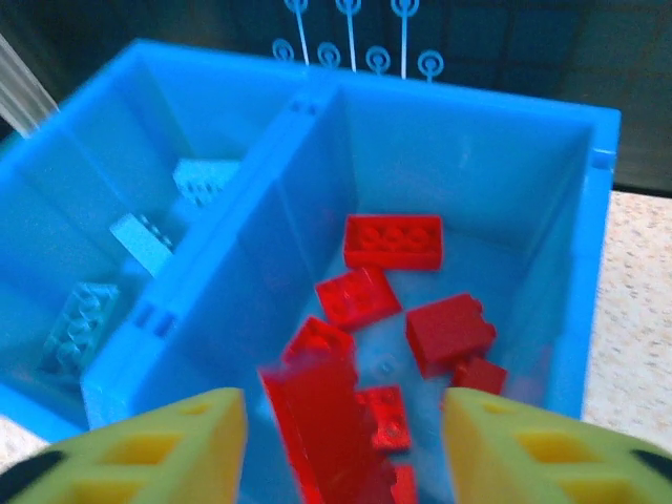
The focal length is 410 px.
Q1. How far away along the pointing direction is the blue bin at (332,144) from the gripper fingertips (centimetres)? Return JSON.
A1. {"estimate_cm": 17.7}

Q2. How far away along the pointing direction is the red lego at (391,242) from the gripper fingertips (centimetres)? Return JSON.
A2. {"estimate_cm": 18.2}

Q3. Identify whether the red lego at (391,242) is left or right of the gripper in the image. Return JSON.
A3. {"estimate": "right"}

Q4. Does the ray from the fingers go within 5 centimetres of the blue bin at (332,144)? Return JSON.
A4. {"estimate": true}

